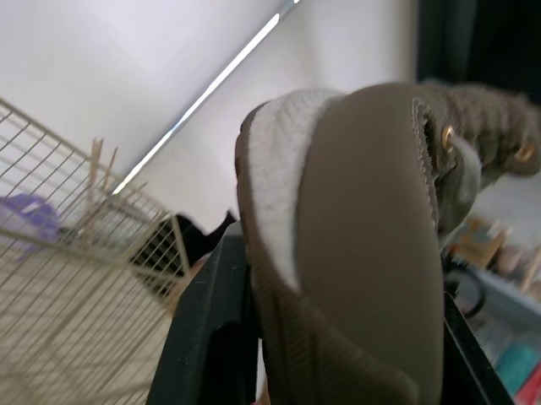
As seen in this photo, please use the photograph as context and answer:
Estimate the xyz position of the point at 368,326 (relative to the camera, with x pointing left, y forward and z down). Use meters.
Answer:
(-0.017, 0.059, 0.022)

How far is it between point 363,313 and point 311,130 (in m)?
0.039

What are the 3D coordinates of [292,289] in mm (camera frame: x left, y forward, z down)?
(-4, 63, 17)

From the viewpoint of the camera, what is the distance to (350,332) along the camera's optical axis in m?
0.059

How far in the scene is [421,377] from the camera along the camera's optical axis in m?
0.056

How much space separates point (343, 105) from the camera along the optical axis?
0.079m

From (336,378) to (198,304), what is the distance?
0.030m

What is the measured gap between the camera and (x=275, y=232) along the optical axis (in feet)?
0.214

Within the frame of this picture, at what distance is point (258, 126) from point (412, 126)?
3.6 cm

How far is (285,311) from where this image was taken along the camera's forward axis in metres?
0.065

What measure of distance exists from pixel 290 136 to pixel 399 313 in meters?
0.040

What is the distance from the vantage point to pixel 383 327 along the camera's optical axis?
5.8 cm

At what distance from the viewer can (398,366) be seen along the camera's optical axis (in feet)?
0.185

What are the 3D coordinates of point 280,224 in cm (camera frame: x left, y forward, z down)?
(-0.1, 6.6, 0.4)

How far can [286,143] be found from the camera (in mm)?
69

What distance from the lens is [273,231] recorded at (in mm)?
65
